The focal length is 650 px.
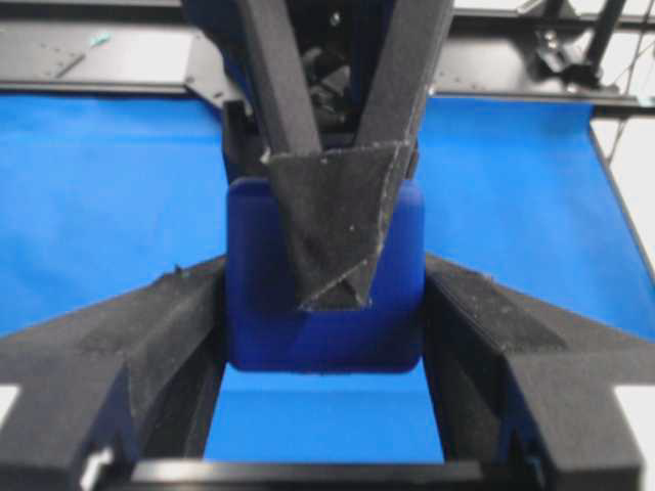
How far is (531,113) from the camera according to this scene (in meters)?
0.649

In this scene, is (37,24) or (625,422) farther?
(37,24)

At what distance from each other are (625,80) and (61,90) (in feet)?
1.974

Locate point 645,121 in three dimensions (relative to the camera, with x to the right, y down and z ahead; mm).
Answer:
(343, -125, 675)

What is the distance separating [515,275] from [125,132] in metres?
0.382

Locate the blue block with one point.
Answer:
(321, 317)

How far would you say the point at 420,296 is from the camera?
14.4 centimetres

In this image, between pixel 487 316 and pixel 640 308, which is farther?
pixel 640 308

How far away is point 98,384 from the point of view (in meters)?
0.086

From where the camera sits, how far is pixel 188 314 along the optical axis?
117 mm

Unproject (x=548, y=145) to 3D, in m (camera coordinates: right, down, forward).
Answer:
(0.229, -0.094, 0.643)

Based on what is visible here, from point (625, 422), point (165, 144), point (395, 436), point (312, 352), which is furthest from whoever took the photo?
point (165, 144)

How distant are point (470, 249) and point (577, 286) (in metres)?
0.091

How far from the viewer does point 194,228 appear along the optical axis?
21.71 inches

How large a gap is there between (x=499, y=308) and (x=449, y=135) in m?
0.554

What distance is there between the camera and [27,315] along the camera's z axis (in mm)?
490

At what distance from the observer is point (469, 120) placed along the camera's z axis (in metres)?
0.648

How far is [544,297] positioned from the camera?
0.523m
